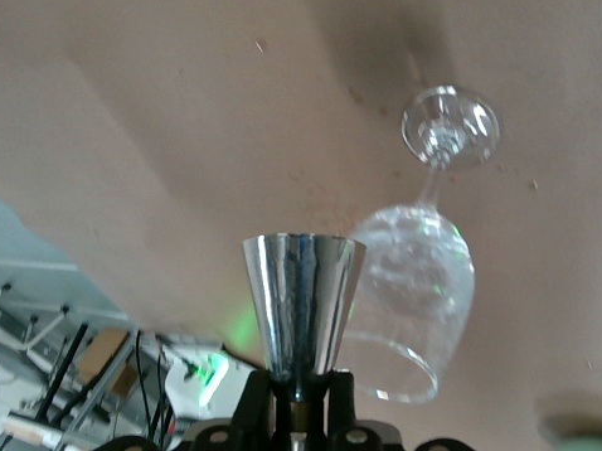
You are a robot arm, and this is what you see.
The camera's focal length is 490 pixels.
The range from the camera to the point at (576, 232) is 373 millimeters.
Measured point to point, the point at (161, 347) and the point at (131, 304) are 141 millimeters apart.
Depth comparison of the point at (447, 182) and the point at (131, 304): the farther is the point at (131, 304).
